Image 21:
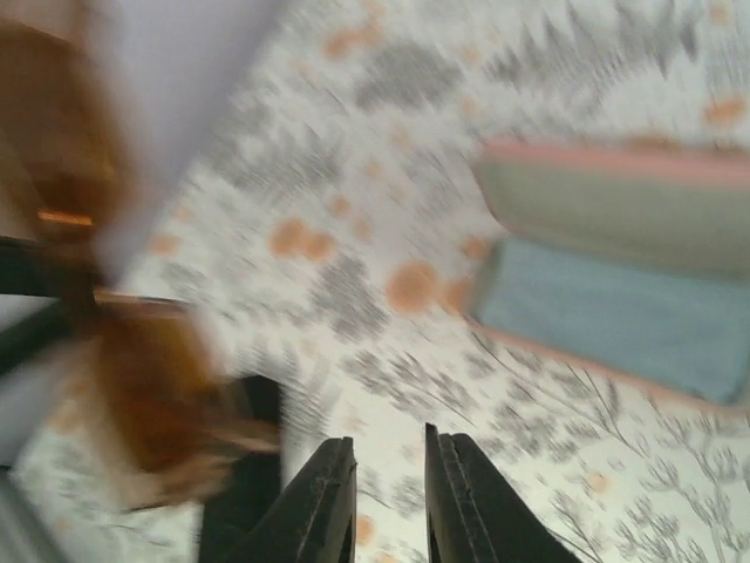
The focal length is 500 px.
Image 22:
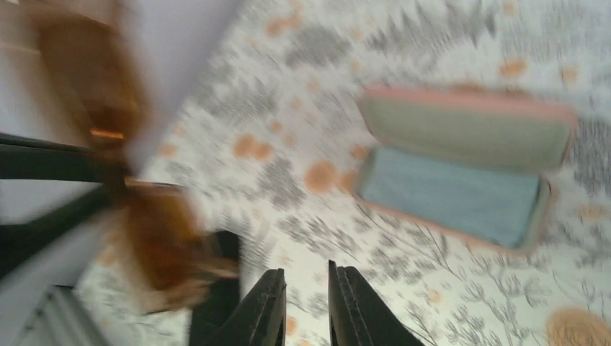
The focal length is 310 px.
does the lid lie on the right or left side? right
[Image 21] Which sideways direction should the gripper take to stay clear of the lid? left
